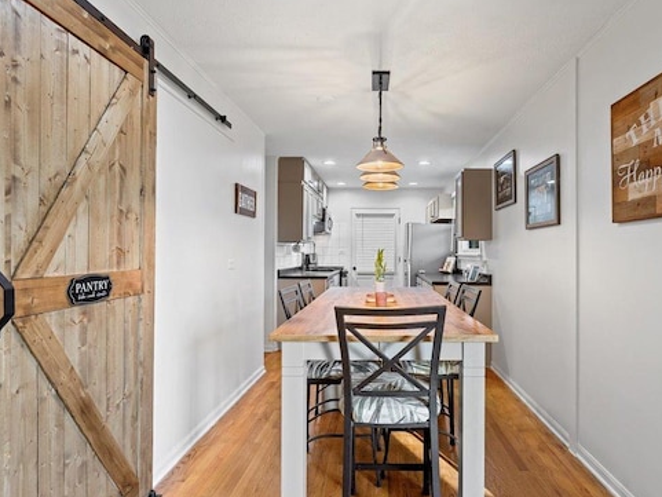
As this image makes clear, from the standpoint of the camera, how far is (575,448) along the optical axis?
2.51 meters

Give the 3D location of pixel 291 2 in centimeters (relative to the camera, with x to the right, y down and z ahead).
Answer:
(-19, -120, 214)

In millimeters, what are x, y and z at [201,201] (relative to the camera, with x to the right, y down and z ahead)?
(-863, -319, 3055)

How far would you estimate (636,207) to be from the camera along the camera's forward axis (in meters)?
1.89

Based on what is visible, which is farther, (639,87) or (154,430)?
(154,430)

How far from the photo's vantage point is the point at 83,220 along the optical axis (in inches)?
72.8

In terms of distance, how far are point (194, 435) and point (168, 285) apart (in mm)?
1040

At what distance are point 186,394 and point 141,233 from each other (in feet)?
3.74

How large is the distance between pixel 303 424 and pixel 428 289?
206 cm

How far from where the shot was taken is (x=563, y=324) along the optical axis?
2.76 meters

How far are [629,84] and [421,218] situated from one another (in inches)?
243

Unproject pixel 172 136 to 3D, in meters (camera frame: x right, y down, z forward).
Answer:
(-0.91, -0.65, 2.65)

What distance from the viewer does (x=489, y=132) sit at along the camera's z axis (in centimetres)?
438

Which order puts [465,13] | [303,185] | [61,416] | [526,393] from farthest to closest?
[303,185] → [526,393] → [465,13] → [61,416]

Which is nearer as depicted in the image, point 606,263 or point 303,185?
point 606,263

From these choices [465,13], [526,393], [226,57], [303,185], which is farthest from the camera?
[303,185]

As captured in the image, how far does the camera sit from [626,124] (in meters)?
1.96

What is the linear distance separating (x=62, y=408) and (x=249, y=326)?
2.37 metres

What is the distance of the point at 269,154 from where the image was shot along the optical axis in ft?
18.0

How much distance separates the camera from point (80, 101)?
6.00 feet

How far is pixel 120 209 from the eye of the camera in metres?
2.09

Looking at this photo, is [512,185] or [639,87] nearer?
[639,87]

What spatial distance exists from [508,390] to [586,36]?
2.84 metres
